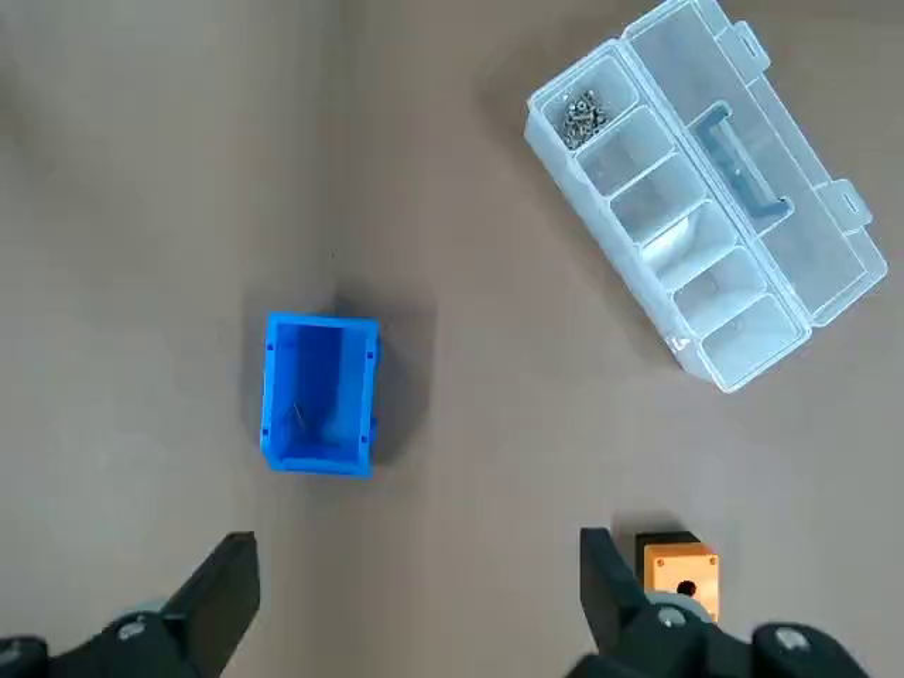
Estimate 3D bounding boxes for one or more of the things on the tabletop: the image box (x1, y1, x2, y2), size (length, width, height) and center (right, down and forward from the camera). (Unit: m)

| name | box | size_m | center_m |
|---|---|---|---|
| blue plastic bin | [260, 314, 379, 477] | [0.173, 0.114, 0.075] | [-0.138, 0.062, 0.601] |

